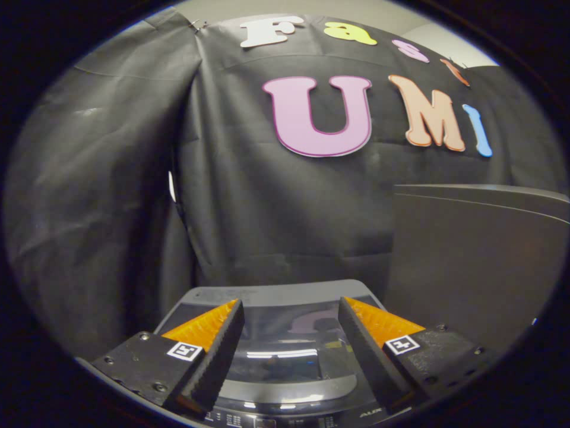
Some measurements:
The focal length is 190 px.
**Question:** Going by depth from the camera, is the surface at (309, 99) the nearer one relative to the surface at (141, 134)?
**Answer:** no

**Question:** How far does the camera sit from the surface at (344, 248)?
**Answer:** 378 mm

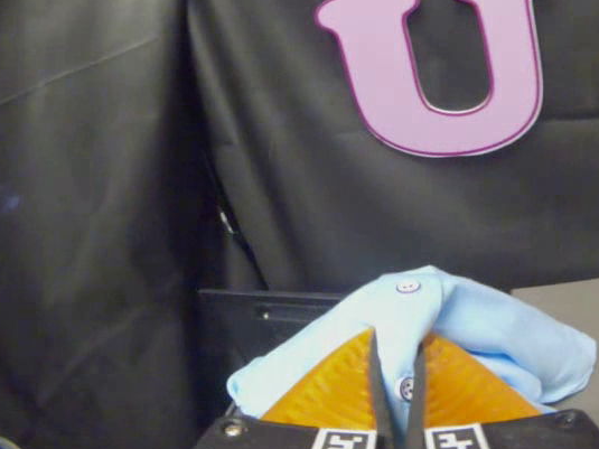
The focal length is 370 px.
**Question:** Going by depth from the camera, is the surface at (306, 231) the nearer one relative to the surface at (267, 21)?
**Answer:** no

**Question:** How far does the camera sit from the surface at (339, 94)?
**Answer:** 491 mm

